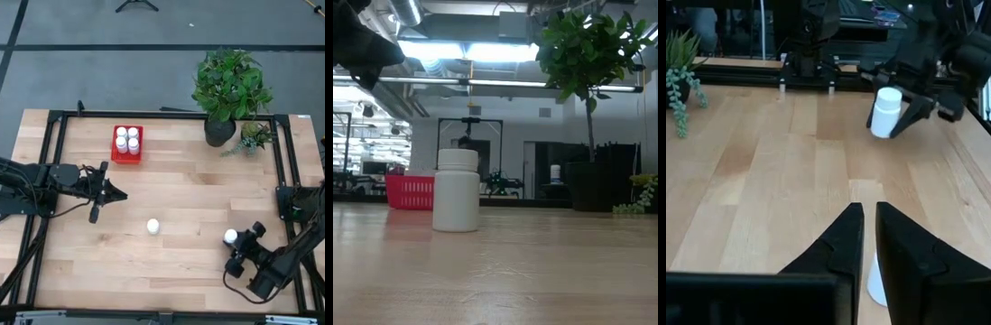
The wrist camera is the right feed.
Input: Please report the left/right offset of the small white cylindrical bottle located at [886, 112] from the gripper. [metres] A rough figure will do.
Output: 0.06 to the right
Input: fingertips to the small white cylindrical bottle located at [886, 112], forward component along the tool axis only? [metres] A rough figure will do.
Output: 0.33
